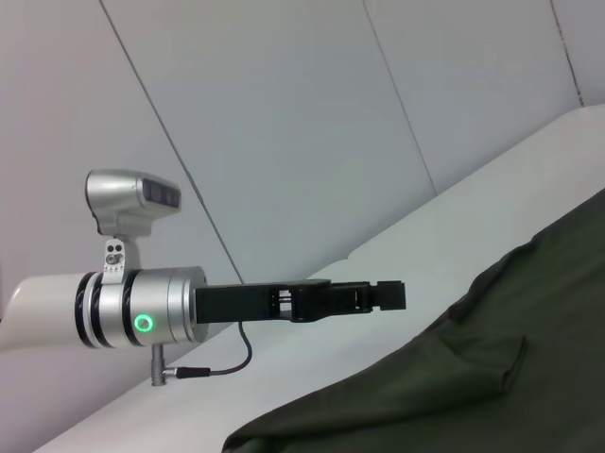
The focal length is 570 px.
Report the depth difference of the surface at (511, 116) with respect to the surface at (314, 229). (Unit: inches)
6.3
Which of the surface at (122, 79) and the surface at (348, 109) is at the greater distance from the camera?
surface at (348, 109)
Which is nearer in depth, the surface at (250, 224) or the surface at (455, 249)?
surface at (455, 249)
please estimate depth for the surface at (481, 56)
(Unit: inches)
41.0
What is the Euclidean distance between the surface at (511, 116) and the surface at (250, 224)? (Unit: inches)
21.9
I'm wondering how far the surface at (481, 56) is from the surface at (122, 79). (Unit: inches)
24.9
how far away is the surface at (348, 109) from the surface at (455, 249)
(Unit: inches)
12.5
